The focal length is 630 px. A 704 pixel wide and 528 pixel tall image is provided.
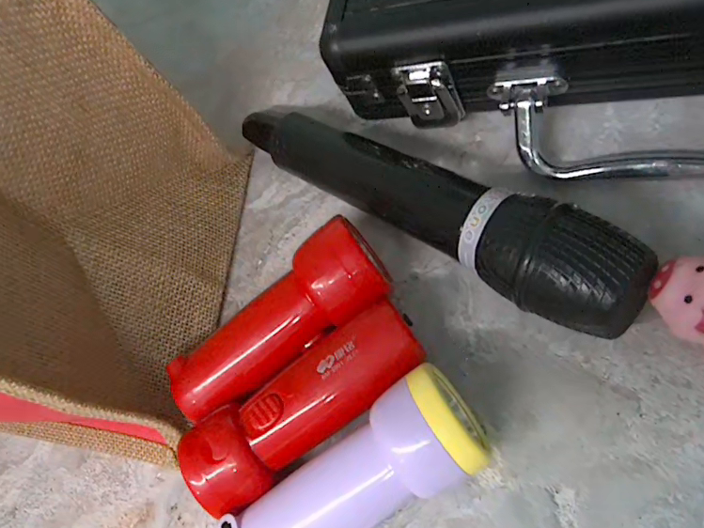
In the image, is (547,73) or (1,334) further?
(547,73)

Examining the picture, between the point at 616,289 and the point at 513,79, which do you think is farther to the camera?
the point at 513,79

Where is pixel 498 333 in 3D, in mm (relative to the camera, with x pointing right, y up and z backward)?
(65, -31, -298)

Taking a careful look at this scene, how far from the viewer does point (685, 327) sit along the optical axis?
24.6 centimetres

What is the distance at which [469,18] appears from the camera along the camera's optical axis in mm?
291

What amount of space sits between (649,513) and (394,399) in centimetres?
10.2

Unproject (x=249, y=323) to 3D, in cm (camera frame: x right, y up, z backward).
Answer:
(-5.1, -2.8, -30.7)

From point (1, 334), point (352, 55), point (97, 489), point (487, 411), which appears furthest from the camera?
point (97, 489)

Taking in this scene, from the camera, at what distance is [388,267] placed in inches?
13.06

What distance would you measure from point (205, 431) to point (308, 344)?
0.207 feet

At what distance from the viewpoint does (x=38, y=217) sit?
281 millimetres

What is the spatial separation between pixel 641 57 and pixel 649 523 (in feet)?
0.57

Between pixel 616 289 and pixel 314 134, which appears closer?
pixel 616 289

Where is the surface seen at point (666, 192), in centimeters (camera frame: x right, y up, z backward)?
(13.4, 2.8, -29.5)

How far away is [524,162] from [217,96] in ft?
0.71

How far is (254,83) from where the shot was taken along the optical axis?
1.374ft

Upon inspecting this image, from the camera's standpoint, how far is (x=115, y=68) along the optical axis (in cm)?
29.5

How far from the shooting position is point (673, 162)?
289 millimetres

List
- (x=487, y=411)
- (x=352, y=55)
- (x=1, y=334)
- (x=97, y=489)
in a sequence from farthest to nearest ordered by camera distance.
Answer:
1. (x=97, y=489)
2. (x=352, y=55)
3. (x=487, y=411)
4. (x=1, y=334)

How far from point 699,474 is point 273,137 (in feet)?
0.82

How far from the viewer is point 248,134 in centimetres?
38.2

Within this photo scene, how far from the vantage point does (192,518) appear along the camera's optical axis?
31.7 centimetres

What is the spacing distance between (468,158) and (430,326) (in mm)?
86
